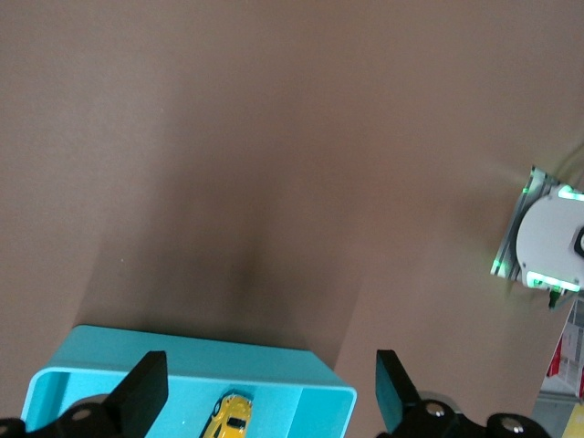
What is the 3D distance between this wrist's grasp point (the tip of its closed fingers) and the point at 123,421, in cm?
6.8

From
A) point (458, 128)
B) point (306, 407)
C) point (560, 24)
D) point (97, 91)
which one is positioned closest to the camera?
point (97, 91)

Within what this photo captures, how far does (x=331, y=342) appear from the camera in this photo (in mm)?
507

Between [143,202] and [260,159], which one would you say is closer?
[143,202]

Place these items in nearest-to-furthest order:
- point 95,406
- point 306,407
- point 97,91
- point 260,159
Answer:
point 95,406
point 97,91
point 260,159
point 306,407

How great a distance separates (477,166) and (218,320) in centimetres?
45.0

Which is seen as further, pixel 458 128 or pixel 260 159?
pixel 458 128

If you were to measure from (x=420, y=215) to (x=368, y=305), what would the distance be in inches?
6.05

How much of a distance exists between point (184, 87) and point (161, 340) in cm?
27.9

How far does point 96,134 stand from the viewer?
13.96 inches

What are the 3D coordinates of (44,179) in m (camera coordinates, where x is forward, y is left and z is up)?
(0.345, 0.247, 0.043)

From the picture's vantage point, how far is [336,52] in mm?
433

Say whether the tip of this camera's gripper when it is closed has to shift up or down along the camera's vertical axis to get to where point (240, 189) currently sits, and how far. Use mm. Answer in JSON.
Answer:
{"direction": "up", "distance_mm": 102}

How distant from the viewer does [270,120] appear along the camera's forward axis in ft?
1.37

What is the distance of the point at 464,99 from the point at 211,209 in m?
0.40

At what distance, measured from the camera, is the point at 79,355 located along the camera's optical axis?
31.3 cm

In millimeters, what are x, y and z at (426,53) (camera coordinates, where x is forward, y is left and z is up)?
(481, -180, 232)

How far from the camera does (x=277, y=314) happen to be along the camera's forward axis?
467mm

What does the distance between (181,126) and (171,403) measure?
333mm

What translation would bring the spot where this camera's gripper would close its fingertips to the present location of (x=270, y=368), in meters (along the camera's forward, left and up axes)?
(0.234, 0.017, -0.102)

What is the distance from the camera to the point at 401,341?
55.7 cm

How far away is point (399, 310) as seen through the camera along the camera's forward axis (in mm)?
544

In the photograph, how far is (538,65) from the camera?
56.2cm

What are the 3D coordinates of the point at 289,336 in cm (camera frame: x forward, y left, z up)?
(48.0, 0.7, -15.4)

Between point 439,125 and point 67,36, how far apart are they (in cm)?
46.1

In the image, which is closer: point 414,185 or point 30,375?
point 30,375

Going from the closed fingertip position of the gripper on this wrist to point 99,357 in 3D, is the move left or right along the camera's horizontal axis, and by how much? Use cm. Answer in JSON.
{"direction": "left", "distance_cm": 16.8}
